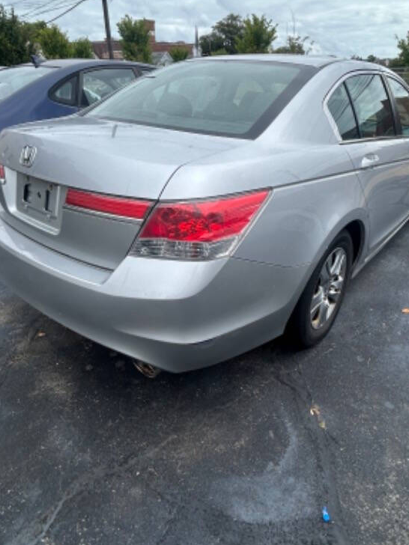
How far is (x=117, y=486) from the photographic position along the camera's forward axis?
1.74 meters

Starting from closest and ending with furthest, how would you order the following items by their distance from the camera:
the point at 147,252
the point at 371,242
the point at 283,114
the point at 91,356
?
the point at 147,252 → the point at 283,114 → the point at 91,356 → the point at 371,242

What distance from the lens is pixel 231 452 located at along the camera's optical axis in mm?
1880

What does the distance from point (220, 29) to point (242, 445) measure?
251 feet

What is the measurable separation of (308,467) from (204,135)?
1520 mm

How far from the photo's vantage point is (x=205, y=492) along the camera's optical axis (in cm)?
171

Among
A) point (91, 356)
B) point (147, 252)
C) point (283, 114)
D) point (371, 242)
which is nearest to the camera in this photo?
point (147, 252)

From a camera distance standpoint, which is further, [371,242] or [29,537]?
[371,242]

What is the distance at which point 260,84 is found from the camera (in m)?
2.23

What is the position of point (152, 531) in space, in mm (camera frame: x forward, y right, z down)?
(1584, -186, 928)

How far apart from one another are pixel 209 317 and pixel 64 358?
121cm

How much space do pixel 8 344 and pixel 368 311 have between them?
237 cm

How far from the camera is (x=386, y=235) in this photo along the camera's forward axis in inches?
127

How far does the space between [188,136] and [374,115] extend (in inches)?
62.3

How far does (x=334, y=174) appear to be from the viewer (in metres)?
2.08

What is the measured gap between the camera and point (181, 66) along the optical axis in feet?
9.33

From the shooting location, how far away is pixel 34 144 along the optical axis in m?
1.85

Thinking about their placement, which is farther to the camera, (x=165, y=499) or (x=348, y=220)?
(x=348, y=220)

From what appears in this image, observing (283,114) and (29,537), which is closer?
(29,537)

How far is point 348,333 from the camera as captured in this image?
8.88ft

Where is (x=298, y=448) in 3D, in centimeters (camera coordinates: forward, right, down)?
(190, 42, 77)

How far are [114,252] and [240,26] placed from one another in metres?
75.6

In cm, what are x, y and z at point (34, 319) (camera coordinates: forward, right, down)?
(280, -112, 30)
